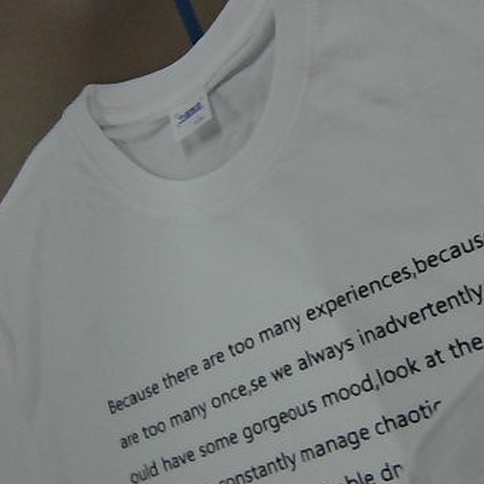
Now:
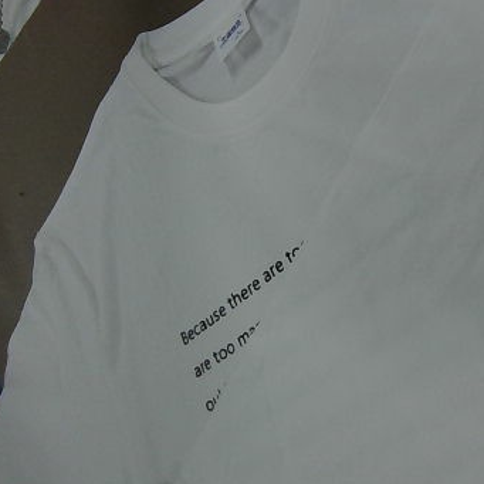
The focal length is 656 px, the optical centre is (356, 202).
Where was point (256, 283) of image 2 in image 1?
[194, 368]
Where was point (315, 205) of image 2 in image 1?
[263, 305]
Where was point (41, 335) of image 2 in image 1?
out of view
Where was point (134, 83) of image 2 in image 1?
[76, 135]
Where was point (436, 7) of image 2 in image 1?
[404, 145]
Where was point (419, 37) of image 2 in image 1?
[384, 169]
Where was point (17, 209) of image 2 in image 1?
out of view
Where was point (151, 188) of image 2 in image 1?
[86, 248]
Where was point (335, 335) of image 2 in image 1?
[271, 435]
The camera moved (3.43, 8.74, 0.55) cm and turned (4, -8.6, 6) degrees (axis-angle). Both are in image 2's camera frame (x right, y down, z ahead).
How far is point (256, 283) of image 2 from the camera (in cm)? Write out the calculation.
In image 1: (194, 368)
Lens distortion: small
Corrected for the turn = (194, 368) rotated by (-4, 8.6, -6) degrees = (313, 424)
Shift in y = 424 - 283 = 141 px
Pixels from centre = 424 - 202 = 222 px
Depth = (focal length * move down - pixels from centre * move ahead) / shift = (656 * 8.74 - 222 * 0.55) / 141 = (5733.44 - 122.1) / 141 = 5611.34 / 141 = 39.8 cm
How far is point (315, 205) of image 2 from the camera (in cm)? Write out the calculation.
In image 1: (263, 305)
Lens distortion: small
Corrected for the turn = (263, 305) rotated by (-4, 8.6, -6) degrees = (375, 356)
Shift in y = 356 - 205 = 151 px
Pixels from centre = 356 - 202 = 154 px
Depth = (focal length * move down - pixels from centre * move ahead) / shift = (656 * 8.74 - 154 * 0.55) / 151 = (5733.44 - 84.7) / 151 = 5648.74 / 151 = 37.4 cm
